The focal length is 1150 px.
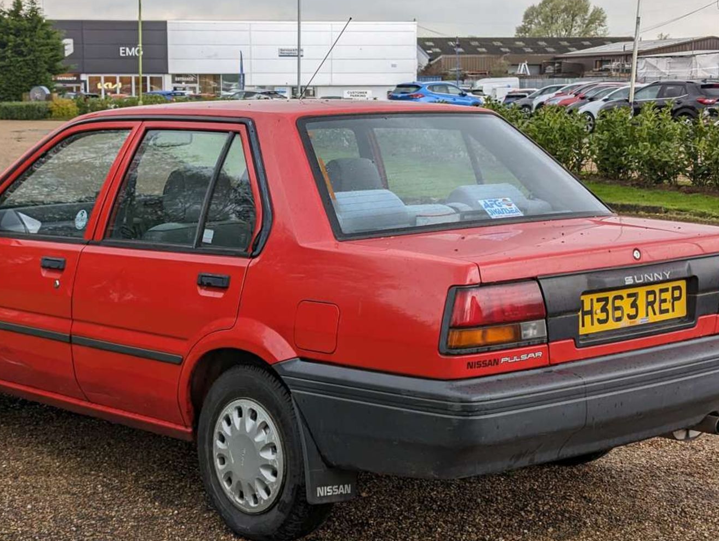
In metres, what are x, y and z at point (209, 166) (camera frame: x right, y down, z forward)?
(-0.62, -0.43, 4.78)

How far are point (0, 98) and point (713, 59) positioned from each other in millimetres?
42517

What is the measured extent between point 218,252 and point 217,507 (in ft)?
3.36

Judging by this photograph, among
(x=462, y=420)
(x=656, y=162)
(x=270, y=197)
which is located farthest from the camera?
(x=656, y=162)

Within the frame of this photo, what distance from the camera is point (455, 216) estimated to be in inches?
180

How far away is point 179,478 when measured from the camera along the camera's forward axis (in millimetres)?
5309

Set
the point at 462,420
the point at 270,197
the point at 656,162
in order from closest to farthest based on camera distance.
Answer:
the point at 462,420 < the point at 270,197 < the point at 656,162

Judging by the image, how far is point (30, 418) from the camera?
21.1ft

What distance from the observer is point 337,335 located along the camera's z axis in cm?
402

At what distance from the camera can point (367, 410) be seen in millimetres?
3912

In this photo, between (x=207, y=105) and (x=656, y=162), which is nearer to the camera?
(x=207, y=105)

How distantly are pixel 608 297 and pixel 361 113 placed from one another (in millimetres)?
1372

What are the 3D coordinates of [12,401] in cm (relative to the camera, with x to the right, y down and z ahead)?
(-208, 78, 681)

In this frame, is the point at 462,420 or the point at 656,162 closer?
the point at 462,420

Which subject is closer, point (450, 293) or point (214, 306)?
point (450, 293)

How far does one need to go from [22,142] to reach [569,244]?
32.9m

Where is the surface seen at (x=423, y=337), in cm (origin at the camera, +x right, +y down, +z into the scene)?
(21, 22, 379)

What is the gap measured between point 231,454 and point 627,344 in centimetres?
155

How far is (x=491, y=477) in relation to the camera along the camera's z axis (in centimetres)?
531

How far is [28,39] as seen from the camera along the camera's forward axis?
61180mm

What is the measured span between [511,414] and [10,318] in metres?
2.70

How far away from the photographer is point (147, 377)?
15.6 ft

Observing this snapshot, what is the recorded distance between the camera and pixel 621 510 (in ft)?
16.1
